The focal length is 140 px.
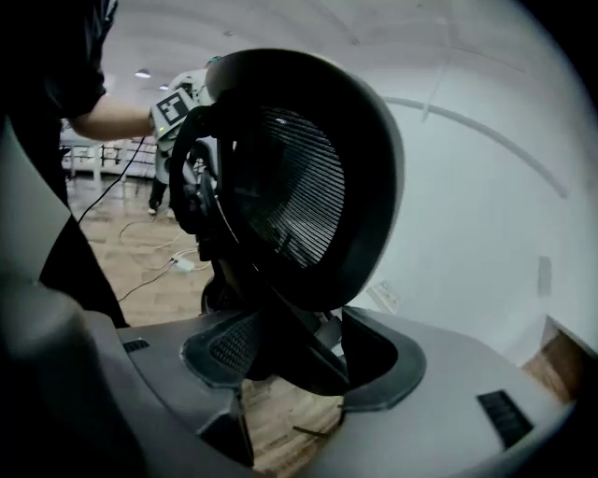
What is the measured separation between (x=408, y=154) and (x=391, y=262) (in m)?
0.89

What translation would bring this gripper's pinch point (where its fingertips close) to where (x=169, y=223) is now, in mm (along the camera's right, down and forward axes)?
(-1519, -212, 1181)

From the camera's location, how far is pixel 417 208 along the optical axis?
33.40 inches

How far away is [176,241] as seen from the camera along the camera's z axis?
3.872ft

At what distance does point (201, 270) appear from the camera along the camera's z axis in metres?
1.12

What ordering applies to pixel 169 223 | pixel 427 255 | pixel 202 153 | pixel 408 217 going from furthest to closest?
1. pixel 169 223
2. pixel 408 217
3. pixel 427 255
4. pixel 202 153

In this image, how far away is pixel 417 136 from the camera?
0.80 metres

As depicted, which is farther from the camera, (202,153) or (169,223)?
(169,223)

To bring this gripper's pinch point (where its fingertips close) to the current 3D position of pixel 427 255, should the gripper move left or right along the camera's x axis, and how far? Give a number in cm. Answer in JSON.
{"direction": "right", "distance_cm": 88.7}

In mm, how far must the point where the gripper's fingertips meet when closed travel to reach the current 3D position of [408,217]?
1147

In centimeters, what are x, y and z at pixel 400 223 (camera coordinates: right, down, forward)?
(75.9, -10.4, 94.1)

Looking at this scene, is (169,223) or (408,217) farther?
(169,223)

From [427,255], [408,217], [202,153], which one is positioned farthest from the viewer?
[408,217]

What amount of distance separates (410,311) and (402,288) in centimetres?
18.5

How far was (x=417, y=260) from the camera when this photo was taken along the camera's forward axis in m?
0.83

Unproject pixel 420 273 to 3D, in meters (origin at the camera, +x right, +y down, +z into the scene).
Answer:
(0.844, 0.255, 0.806)

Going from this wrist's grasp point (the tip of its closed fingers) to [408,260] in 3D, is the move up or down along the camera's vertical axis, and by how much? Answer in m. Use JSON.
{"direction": "down", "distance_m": 0.115}

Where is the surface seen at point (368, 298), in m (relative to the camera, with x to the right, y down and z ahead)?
(0.348, 0.313, 0.648)

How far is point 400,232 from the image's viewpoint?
0.94m

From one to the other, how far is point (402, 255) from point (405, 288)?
25.4cm

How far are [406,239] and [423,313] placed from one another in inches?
21.96

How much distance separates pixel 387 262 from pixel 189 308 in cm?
155.0

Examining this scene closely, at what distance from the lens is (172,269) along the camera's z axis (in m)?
0.95

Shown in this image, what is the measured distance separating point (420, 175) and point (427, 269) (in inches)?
27.29

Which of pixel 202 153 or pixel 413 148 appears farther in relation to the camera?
pixel 413 148

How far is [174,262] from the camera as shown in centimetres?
99.2

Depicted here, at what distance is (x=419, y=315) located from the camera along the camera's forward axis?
0.76 metres
